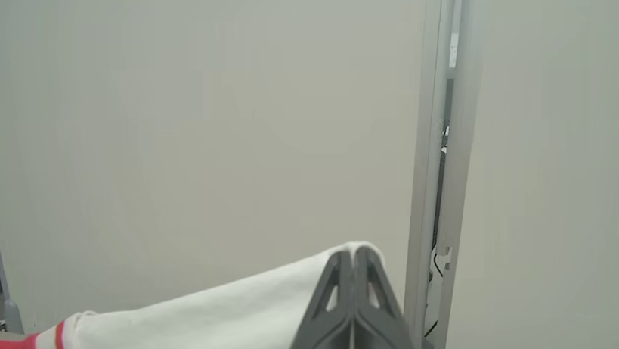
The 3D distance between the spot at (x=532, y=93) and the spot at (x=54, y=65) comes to 32.5 inches.
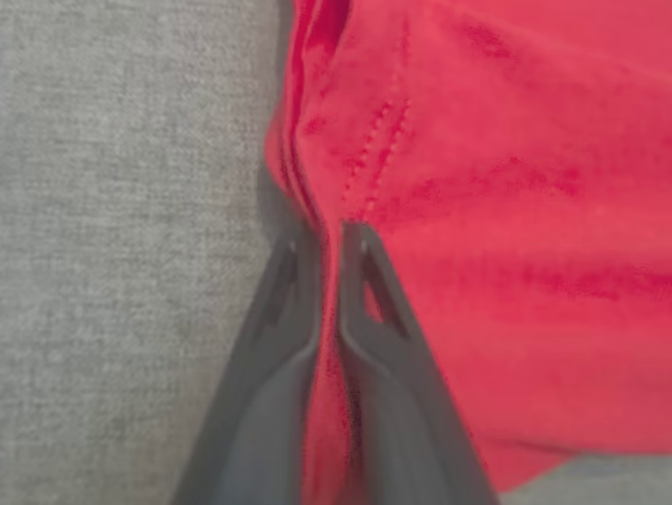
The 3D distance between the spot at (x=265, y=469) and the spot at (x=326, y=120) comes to 2.7 inches.
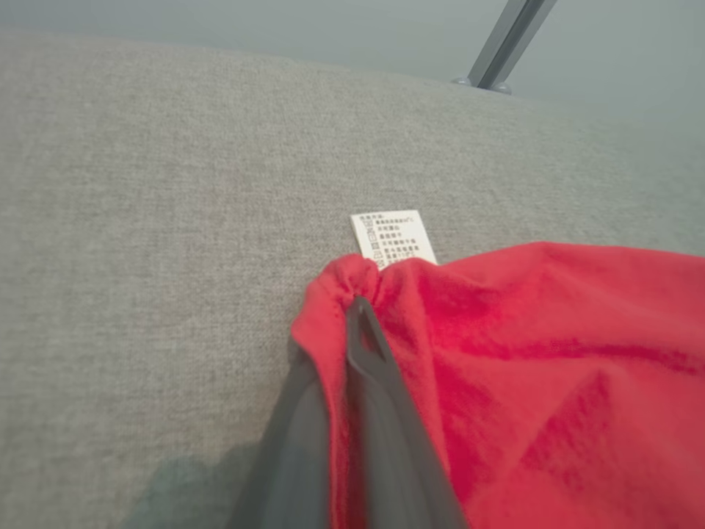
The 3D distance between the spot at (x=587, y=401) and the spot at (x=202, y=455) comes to 4.1 inches.
